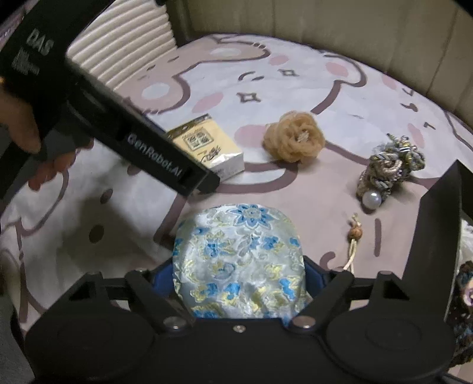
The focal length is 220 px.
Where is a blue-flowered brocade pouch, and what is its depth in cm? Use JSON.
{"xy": [239, 259], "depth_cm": 11.3}
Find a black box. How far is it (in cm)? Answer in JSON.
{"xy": [429, 237], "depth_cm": 13.3}
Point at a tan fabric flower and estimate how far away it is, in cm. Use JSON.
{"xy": [296, 138], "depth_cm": 19.3}
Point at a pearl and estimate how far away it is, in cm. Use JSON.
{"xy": [387, 170], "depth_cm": 15.7}
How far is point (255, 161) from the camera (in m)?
0.212
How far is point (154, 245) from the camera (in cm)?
17.2
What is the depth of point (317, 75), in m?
0.293
